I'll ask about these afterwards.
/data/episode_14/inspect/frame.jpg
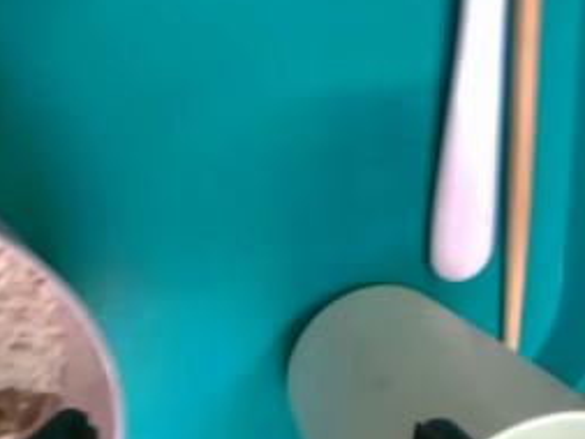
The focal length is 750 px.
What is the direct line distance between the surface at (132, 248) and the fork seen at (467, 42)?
0.111 meters.
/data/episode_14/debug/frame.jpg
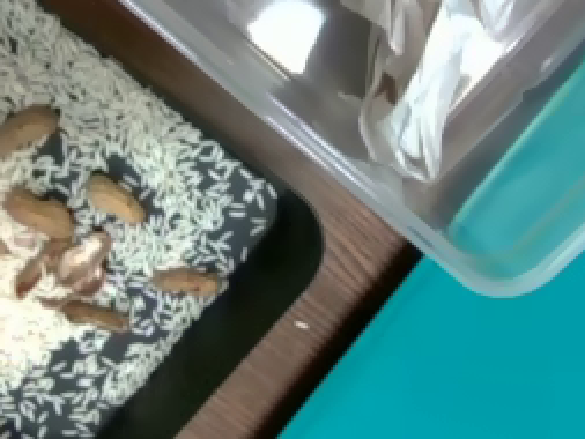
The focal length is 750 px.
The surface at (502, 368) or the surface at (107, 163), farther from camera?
The surface at (502, 368).
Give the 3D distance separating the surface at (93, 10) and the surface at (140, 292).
0.114 meters.
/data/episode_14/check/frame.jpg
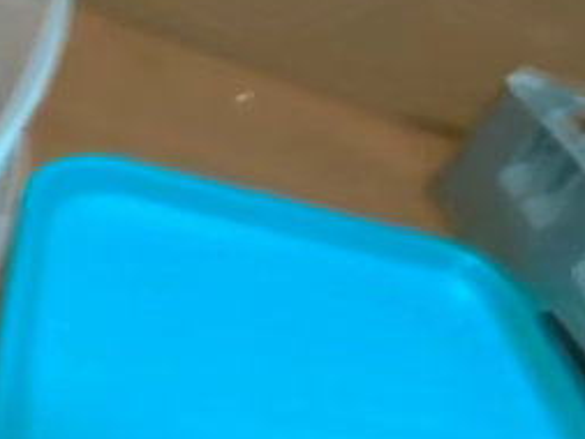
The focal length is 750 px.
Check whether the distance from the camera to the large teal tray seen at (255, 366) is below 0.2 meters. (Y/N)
N.
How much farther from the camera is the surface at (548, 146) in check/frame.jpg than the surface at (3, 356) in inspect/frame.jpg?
0.306 meters.
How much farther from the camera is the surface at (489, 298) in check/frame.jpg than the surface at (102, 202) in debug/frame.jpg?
0.190 meters.
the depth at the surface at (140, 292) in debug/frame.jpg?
0.308 meters.
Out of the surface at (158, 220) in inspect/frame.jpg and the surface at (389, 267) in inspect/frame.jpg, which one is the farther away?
The surface at (389, 267) in inspect/frame.jpg.
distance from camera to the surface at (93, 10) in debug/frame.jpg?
0.270 meters.
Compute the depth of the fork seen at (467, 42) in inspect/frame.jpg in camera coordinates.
0.212 meters.
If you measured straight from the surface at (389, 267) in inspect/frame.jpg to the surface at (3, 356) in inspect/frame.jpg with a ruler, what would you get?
0.118 meters.
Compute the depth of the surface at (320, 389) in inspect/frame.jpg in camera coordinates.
0.208 meters.
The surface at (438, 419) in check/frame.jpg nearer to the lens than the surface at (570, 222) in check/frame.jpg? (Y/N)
Y.
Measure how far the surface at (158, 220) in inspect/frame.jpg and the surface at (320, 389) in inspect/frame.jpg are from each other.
0.064 meters.
